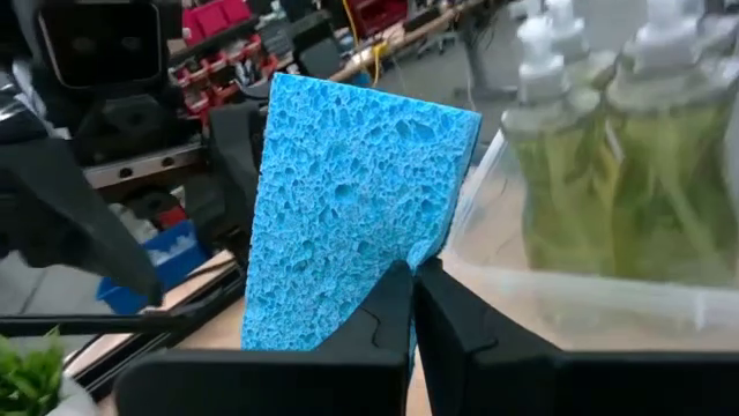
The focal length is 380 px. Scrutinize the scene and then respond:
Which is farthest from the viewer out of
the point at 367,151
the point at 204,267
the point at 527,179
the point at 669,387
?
the point at 204,267

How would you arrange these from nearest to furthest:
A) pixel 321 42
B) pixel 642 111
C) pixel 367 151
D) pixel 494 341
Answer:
pixel 494 341, pixel 367 151, pixel 642 111, pixel 321 42

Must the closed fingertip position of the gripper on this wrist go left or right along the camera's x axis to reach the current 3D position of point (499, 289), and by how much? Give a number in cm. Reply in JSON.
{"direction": "right", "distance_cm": 6.2}

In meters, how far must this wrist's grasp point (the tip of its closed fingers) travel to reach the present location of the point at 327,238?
0.027

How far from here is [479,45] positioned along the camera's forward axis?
286.2 centimetres

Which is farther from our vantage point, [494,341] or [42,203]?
[42,203]

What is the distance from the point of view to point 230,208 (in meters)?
0.195

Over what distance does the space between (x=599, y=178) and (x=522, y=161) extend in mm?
52

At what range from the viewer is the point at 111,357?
539 millimetres

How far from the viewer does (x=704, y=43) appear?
0.771ft

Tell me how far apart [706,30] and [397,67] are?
15.760 ft

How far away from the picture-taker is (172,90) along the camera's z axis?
0.195 metres

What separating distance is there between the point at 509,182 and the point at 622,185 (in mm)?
89

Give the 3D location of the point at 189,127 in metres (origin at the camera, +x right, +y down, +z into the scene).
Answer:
(-0.098, -0.044, 0.199)

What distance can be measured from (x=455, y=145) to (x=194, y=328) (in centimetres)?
55.8

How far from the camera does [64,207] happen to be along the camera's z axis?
14.1cm

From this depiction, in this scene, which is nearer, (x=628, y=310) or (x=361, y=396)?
(x=361, y=396)

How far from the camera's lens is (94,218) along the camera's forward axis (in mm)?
141

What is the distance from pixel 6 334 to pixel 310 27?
201.8 cm

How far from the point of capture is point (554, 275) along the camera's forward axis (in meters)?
0.197

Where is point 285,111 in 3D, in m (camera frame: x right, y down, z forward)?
(-0.026, -0.030, 0.114)

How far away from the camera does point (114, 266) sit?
139 millimetres

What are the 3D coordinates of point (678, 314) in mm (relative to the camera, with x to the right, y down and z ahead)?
(135, 46, 162)

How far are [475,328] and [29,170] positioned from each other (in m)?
0.168

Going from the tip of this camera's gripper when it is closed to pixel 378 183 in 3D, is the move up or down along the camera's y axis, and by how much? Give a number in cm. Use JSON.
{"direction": "up", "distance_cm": 2.6}

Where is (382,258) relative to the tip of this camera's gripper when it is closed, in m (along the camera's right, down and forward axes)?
(-0.007, -0.004, 0.001)
